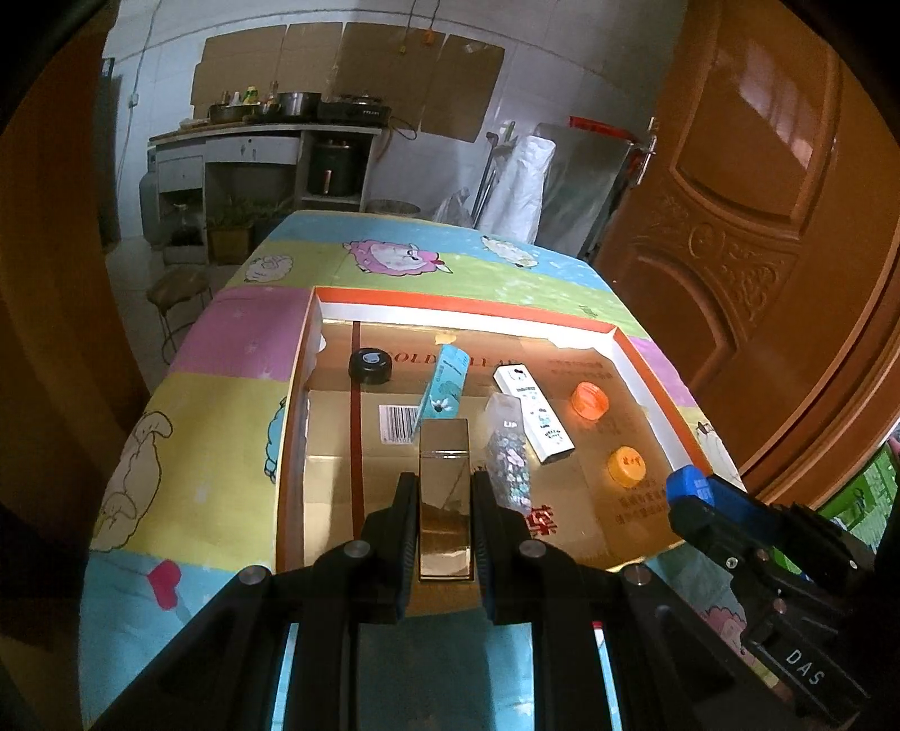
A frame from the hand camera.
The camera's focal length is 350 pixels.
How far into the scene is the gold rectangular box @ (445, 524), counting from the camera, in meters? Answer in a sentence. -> From the viewpoint of this photo, the gold rectangular box @ (445, 524) is 0.109 m away.
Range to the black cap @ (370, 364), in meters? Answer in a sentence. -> Measured from the camera, the black cap @ (370, 364) is 0.224 m away.
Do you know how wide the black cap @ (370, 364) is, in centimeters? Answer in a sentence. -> The physical width of the black cap @ (370, 364) comes out to 2.9 cm.
